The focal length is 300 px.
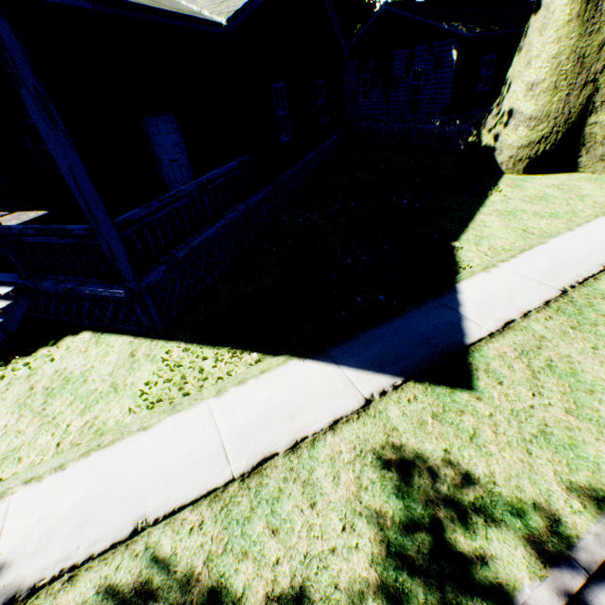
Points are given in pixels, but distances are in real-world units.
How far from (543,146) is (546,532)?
1153cm

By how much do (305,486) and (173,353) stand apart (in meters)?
3.17

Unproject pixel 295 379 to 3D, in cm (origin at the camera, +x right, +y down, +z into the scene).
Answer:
(-10, 107, 419)

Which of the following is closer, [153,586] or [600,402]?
[153,586]

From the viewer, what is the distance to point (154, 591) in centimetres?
252

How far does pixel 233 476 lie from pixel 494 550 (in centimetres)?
243

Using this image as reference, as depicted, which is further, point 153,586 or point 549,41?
point 549,41

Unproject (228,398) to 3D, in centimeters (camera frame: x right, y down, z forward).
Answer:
(-100, 129, 406)

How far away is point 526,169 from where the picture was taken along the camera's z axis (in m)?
10.2

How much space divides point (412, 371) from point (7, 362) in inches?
272

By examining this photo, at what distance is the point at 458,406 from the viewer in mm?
3553

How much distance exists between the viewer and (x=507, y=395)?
11.8 feet

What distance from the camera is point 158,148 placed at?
29.0 ft

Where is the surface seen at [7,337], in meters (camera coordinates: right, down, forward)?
(-5.53, 0.65, 5.66)

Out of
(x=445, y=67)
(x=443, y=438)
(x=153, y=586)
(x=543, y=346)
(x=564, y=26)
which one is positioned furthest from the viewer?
(x=445, y=67)

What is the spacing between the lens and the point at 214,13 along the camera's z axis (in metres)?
6.17

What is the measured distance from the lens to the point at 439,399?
144 inches

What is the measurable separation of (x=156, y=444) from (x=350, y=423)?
233 centimetres

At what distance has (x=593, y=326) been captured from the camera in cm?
432

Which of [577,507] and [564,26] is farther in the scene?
[564,26]

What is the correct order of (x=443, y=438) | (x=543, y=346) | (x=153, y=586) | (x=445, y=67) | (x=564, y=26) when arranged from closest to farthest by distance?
(x=153, y=586)
(x=443, y=438)
(x=543, y=346)
(x=564, y=26)
(x=445, y=67)

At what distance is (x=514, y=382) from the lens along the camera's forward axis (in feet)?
12.2

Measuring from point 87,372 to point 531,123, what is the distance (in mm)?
13703
